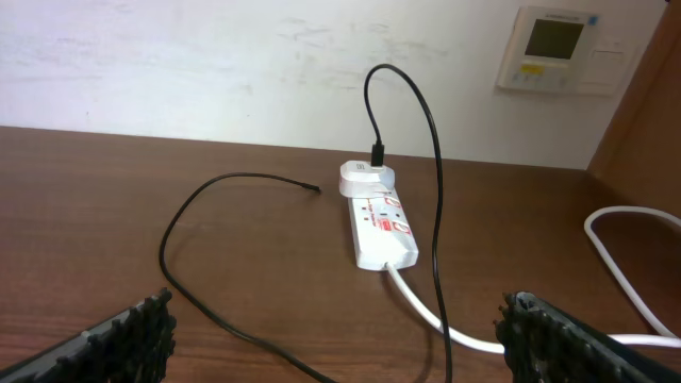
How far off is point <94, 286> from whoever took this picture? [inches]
12.0 in
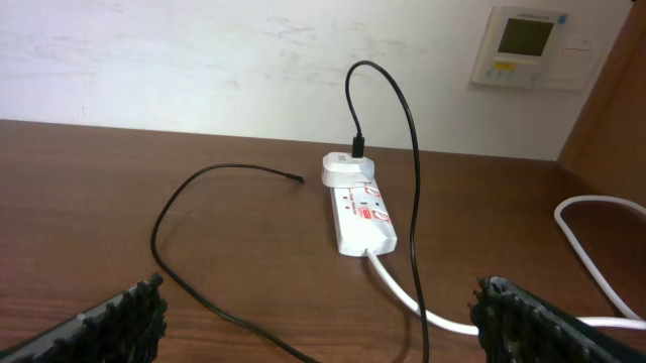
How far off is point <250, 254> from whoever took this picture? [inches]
13.7 in
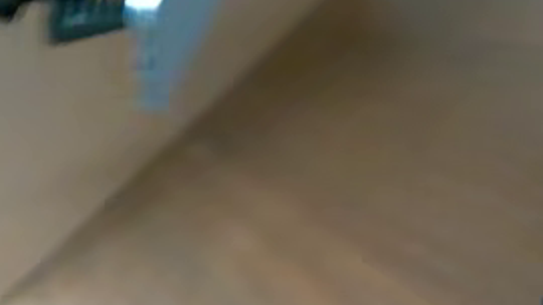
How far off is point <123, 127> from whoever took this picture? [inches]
38.3 in
